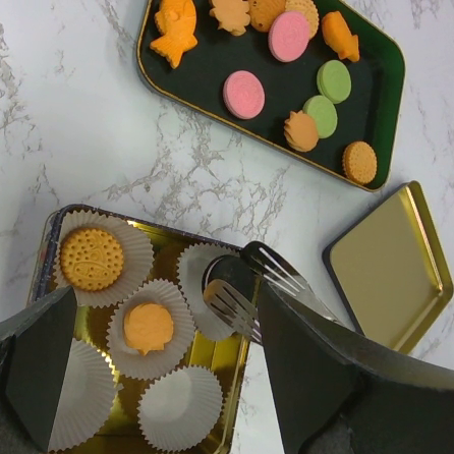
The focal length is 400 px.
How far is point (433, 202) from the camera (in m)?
0.523
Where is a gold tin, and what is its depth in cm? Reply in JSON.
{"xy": [388, 269], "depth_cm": 48.1}
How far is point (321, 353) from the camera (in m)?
0.087
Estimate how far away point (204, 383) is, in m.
0.331
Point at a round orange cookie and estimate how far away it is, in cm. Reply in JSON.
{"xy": [92, 253], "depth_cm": 30.2}
